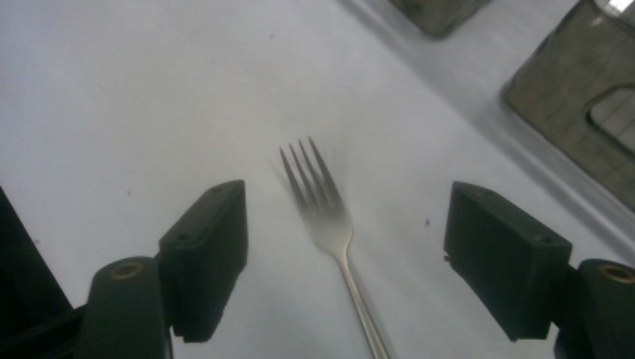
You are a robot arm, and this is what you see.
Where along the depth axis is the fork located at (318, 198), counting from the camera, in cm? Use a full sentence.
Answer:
The fork located at (318, 198) sits 18.5 cm from the camera.
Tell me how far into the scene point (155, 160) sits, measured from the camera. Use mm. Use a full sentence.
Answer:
Point (155, 160) has a depth from the camera of 200 mm.
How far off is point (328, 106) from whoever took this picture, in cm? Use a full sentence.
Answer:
From where the picture was taken, point (328, 106) is about 19.6 cm away.
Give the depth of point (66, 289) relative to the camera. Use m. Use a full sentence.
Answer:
Along the camera's viewing axis, point (66, 289) is 0.188 m out.
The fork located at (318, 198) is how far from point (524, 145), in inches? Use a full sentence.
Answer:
In the real scene, point (524, 145) and the fork located at (318, 198) are separated by 4.7 in, point to point.
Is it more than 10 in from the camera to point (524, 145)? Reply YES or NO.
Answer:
NO
